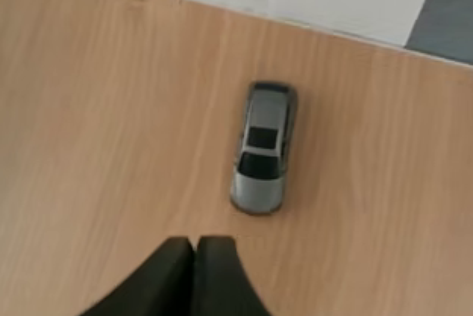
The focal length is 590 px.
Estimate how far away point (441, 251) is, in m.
0.293
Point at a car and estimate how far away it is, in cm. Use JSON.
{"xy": [272, 101], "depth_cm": 28.7}
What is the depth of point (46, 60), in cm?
31.2
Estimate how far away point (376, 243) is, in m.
0.293
